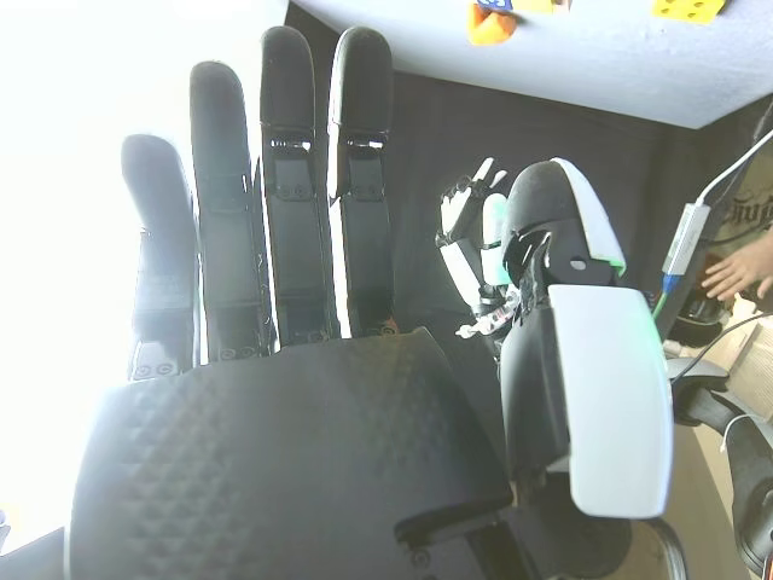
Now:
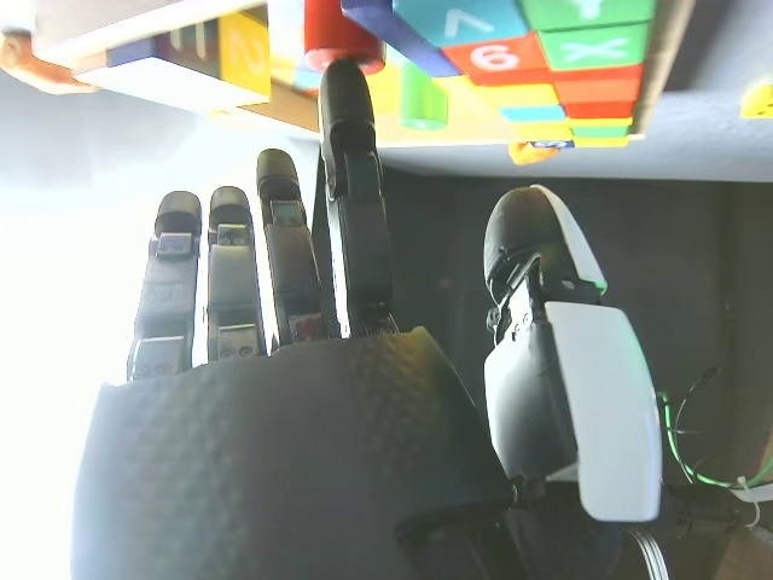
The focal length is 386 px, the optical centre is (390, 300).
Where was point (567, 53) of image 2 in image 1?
out of view
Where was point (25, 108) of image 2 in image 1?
out of view
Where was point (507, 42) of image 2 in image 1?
out of view
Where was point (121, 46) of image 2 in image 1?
out of view
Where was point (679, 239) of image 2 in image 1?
[613, 177]
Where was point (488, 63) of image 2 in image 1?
out of view
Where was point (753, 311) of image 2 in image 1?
[661, 253]
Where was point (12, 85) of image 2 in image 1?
out of view
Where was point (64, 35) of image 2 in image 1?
out of view
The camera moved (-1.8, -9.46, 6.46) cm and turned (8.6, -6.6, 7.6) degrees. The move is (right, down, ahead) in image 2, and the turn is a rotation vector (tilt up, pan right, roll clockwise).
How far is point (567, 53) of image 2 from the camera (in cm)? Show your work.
Match in image 1: out of view, so can't triangulate
Depth ≈ 12.0 cm
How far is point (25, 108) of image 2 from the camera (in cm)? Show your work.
Match in image 1: out of view, so can't triangulate
Depth ≈ 31.5 cm
